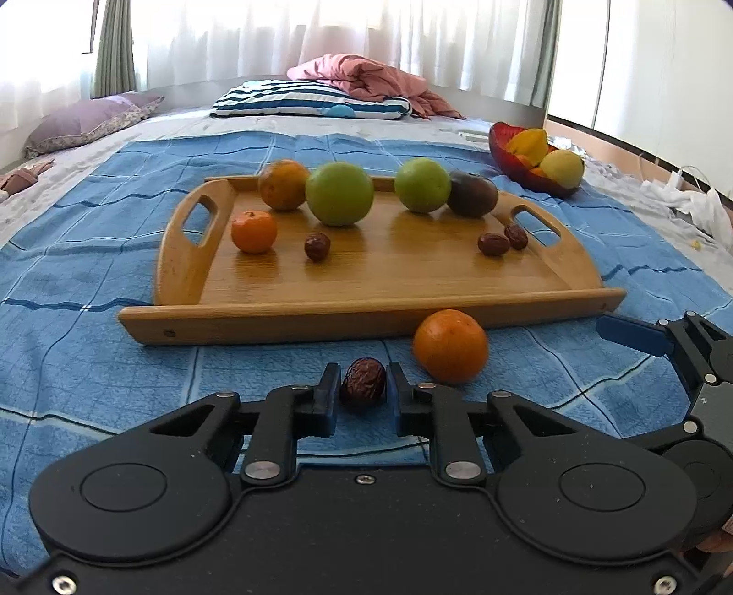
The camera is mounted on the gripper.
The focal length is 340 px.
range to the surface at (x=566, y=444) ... 61 mm.
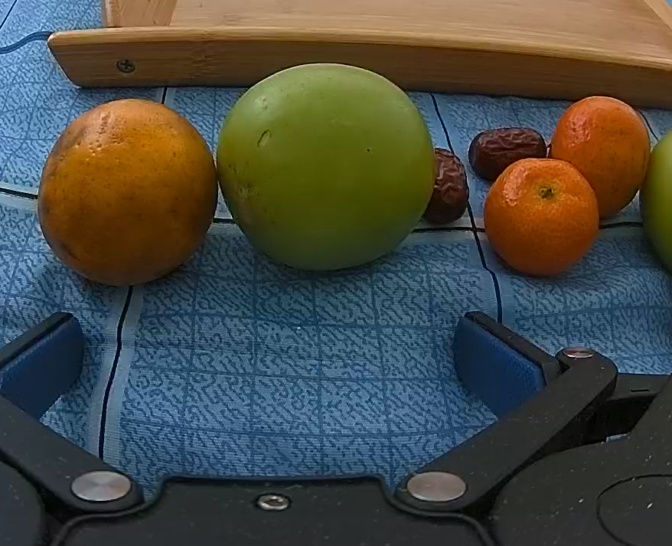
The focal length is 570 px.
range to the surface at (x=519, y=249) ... 163 mm.
